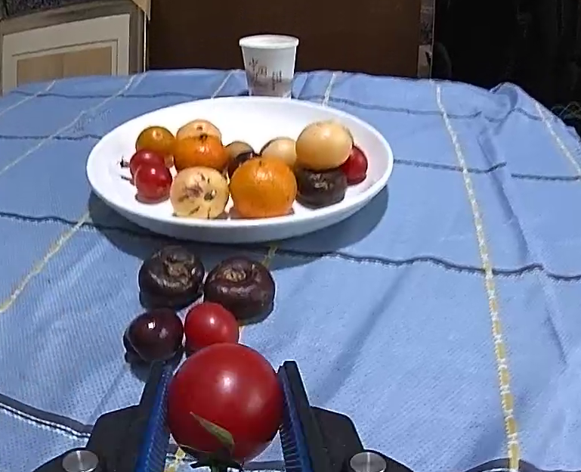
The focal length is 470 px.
- Is the dark purple round fruit at (153, 334) out past 13 inches from the camera? (yes/no)
- no
- Depth estimate for the small red tomato at (210, 325), please. Roughly is fine. Use a full sentence.
- The small red tomato at (210, 325) has a depth from the camera of 9 inches.
- Work out which of the surface at (271, 7) and the glossy red round tomato at (225, 402) is closer to the camera. Use a full sentence.
- Looking at the surface at (271, 7) and the glossy red round tomato at (225, 402), what sits nearer the lens is the glossy red round tomato at (225, 402).
- Along the viewing direction, how far away is the surface at (153, 120)? Roughly is fine. Use a full sentence.
- The camera is separated from the surface at (153, 120) by 18 inches.
- what's the gap in depth from the surface at (567, 313) to the surface at (502, 78)
Roughly is fine. Use a full sentence.
- Along the depth axis, the surface at (502, 78) lies beyond the surface at (567, 313) by 36 inches.
- Depth to the surface at (515, 31), please. Roughly is fine. Use a full sentence.
- In camera coordinates, the surface at (515, 31) has a depth of 44 inches.
